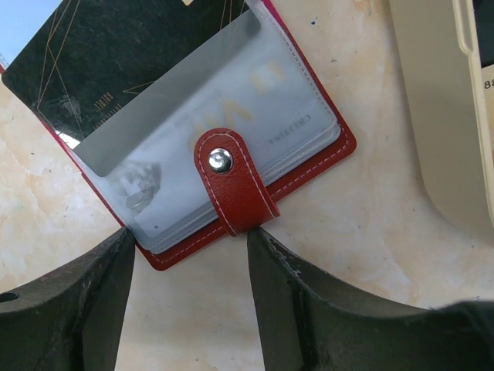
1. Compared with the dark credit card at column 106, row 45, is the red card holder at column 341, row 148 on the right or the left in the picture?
Right.
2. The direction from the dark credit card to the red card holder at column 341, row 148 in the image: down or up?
Down.
